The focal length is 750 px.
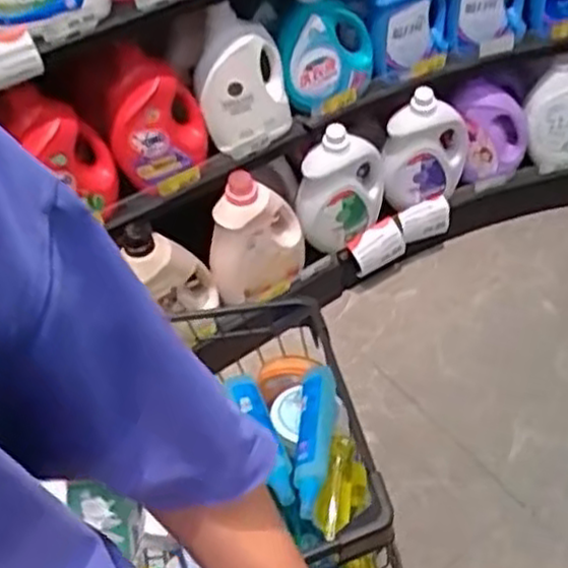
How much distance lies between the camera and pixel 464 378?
1.786 meters

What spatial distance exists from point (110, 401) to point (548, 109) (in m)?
1.723

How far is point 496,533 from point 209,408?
4.159 ft

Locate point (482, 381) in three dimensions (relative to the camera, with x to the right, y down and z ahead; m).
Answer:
(0.479, 0.236, 1.763)

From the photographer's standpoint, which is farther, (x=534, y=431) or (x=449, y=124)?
(x=449, y=124)

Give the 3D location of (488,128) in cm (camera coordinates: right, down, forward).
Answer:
(53.9, -40.9, 193.2)

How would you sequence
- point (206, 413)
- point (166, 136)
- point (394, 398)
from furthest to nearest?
point (394, 398), point (166, 136), point (206, 413)

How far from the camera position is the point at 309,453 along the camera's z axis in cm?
91.6

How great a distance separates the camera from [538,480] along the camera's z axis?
1.553 metres

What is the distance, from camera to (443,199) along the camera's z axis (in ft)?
6.436

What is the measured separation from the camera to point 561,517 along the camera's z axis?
1.480m

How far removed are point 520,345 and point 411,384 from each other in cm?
29.0

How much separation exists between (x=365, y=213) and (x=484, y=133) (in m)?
0.396

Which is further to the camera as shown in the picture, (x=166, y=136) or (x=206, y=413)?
(x=166, y=136)

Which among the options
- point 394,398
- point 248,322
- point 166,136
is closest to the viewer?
point 248,322

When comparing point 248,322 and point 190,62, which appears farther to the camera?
point 190,62

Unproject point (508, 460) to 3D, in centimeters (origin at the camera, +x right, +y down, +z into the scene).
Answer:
(49.8, 39.3, 160.7)

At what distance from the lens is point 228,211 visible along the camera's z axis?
1661 millimetres

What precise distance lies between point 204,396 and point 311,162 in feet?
4.526

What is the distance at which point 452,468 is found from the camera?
5.429 ft

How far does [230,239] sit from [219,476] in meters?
1.303

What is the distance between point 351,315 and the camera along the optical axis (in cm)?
197.2

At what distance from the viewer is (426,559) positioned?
58.10 inches
